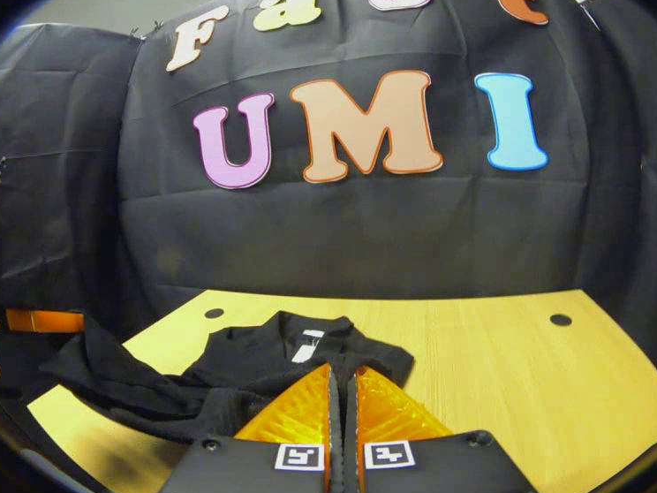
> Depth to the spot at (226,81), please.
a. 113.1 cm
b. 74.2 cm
b. 74.2 cm
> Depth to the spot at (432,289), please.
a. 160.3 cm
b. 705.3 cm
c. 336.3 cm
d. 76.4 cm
d. 76.4 cm
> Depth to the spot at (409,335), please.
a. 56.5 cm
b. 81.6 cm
a. 56.5 cm
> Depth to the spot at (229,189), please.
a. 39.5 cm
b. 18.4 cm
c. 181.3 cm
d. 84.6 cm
d. 84.6 cm
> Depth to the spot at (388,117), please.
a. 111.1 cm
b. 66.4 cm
b. 66.4 cm
